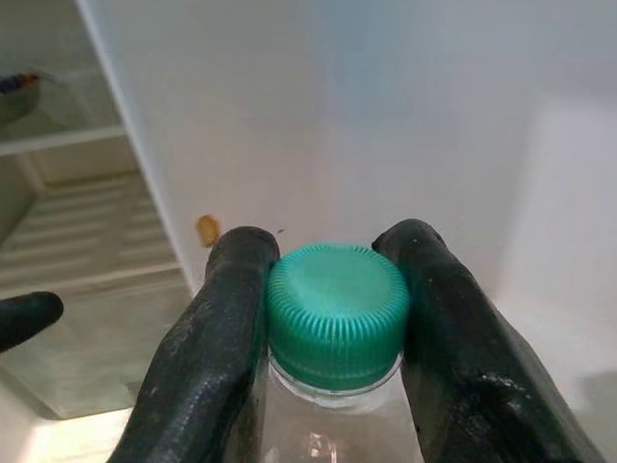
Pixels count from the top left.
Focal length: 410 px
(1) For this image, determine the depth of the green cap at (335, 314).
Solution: 7.1 centimetres
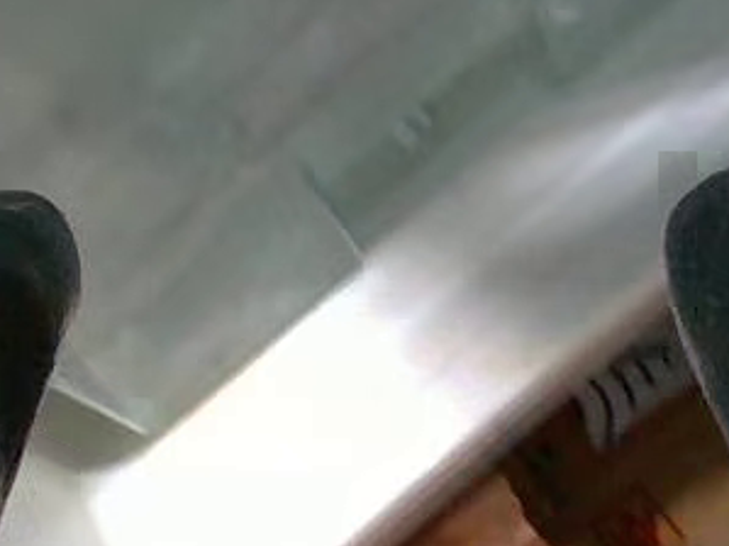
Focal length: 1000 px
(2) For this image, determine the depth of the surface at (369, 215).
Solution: 39.7 centimetres
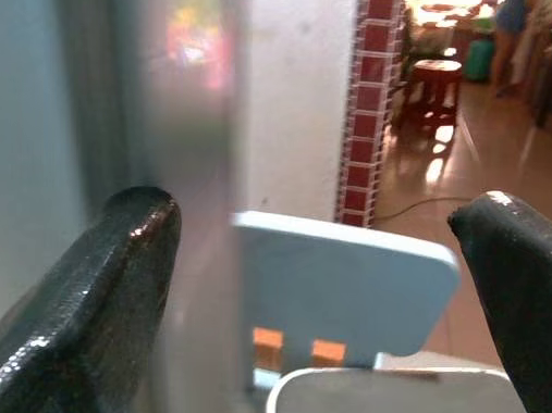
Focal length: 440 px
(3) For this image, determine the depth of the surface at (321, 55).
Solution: 78.2 centimetres
